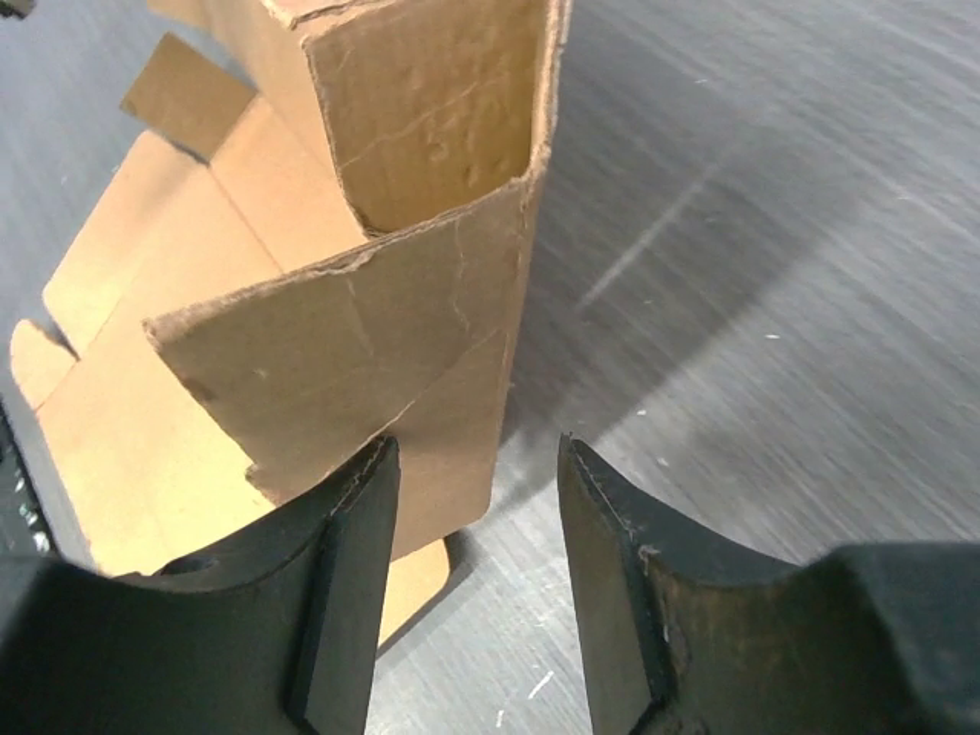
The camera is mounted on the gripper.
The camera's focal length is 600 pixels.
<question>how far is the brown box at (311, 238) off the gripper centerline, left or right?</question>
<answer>Left: 0.090 metres.</answer>
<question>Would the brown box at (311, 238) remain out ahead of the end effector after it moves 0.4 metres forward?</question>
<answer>No.</answer>
